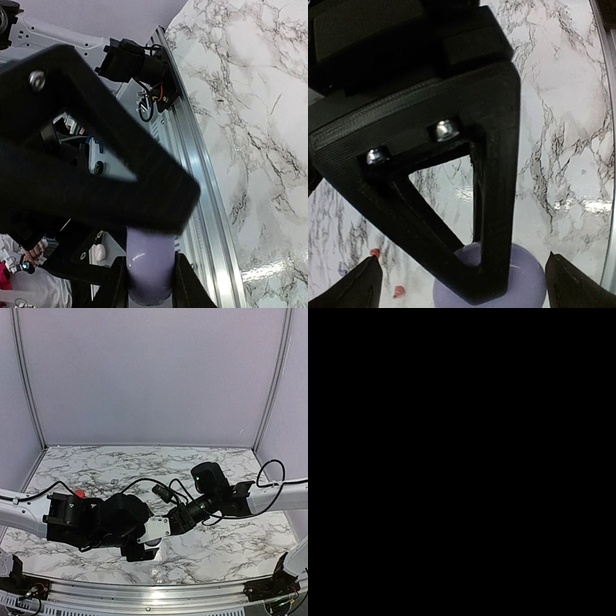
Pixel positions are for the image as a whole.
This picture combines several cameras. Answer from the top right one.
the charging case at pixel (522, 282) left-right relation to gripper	Right.
